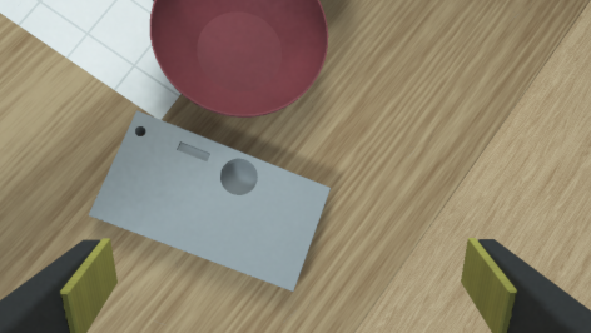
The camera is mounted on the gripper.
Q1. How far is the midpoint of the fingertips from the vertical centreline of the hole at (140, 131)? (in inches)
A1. 5.8 in

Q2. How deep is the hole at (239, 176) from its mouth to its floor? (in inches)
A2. 0.7 in

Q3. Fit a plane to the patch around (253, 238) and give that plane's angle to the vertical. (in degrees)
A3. 90 deg

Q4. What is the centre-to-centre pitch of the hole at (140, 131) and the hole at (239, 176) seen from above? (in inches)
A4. 3.9 in

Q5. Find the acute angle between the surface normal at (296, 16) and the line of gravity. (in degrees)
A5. 42 deg

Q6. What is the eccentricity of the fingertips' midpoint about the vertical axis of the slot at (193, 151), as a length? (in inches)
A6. 4.2 in

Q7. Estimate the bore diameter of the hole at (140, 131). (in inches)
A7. 0.4 in

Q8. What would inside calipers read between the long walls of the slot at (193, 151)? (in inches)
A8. 0.3 in

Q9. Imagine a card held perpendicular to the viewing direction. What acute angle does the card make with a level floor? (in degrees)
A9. 14 deg

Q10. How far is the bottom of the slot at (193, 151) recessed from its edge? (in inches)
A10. 0.2 in

